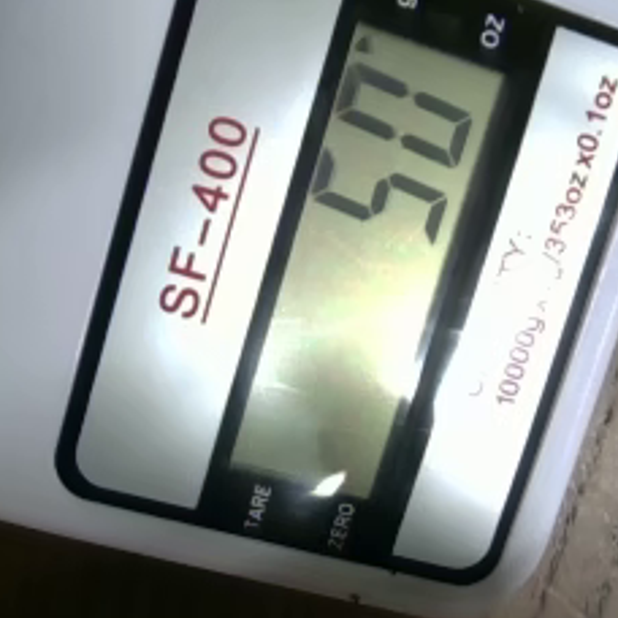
Any idea how wide the display at 413,107 is? -> 0.018 m
what length is the display at 413,107 -> 0.052 m
How far from the camera would you say the white scale is? -> 0.099 m
How far back from the lens is the display at 413,107? -> 0.100 m
